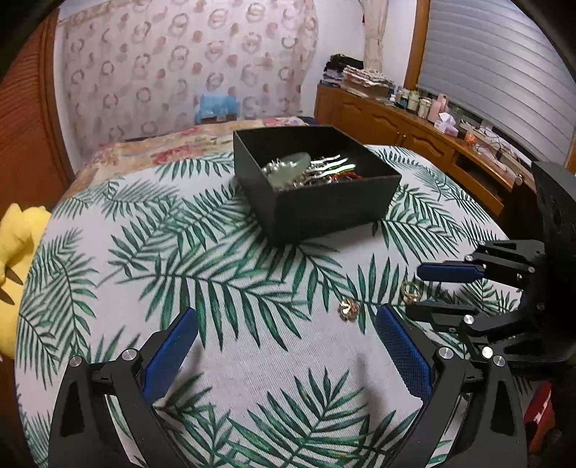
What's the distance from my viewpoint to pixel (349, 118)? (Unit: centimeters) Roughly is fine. Roughly 160 centimeters
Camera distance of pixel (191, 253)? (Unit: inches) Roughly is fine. Roughly 7 inches
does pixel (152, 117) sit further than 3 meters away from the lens No
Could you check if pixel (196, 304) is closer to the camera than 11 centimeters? No
